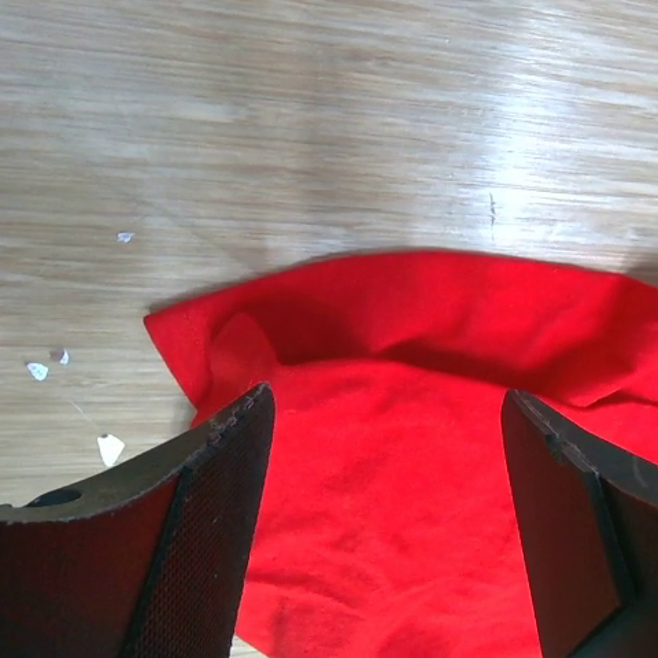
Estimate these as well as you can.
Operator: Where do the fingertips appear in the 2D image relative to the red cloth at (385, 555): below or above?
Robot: The fingertips appear above the red cloth at (385, 555) in the 2D image.
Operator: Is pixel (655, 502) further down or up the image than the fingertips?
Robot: Pixel (655, 502) is further down in the image.
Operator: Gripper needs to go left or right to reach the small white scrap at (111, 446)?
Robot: It's left for the small white scrap at (111, 446).
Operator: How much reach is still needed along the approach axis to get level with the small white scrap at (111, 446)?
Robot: Close to 1.7 cm.
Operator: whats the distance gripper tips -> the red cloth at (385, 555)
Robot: Around 11.9 cm to the red cloth at (385, 555).
